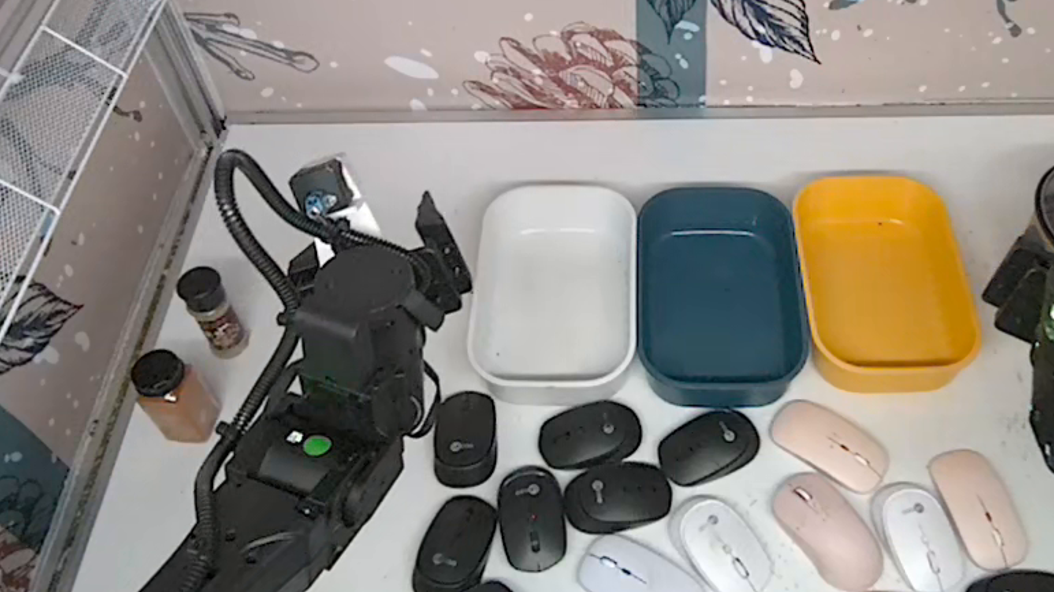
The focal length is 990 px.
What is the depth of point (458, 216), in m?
1.138
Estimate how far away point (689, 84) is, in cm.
124.9
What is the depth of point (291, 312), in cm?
56.8
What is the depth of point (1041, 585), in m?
0.854
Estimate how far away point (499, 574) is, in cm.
87.9
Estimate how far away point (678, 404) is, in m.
0.969
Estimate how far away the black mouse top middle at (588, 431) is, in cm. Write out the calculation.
Actual size ≈ 9.9 cm
Edge pixels: (536, 431), (640, 431)
Size in the image = 640 - 536 = 104 px
Depth = focal length × actual size / size in the image = 990 × 9.9 / 104 = 94.2 cm
